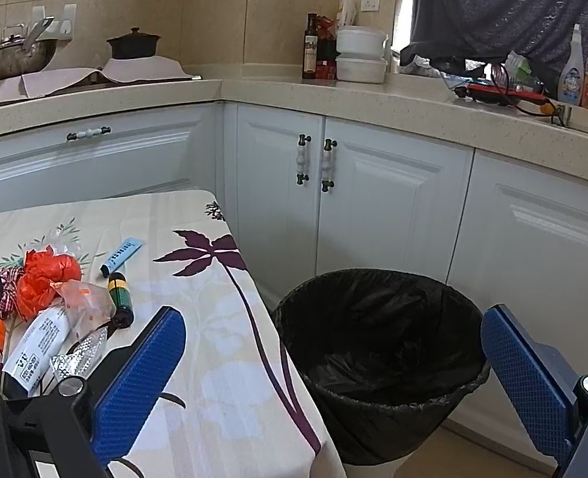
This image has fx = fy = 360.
- Where along the depth axis is the surface at (402, 259), counting from the camera?
- approximately 722 mm
- Along the viewing direction, how far away is the surface at (352, 216)?
- approximately 785 mm
- How much extra distance from the camera does the surface at (435, 35) have compared with the surface at (435, 342)?
- approximately 558 mm
- Of the two, the bin at (380, 358) and the surface at (371, 397), which is closest to the camera?
- the surface at (371, 397)
- What's the camera depth reading for the surface at (231, 212)?
- approximately 1149 mm
- Is the surface at (288, 123) out past 2000 mm from the camera? (Y/N)
- N
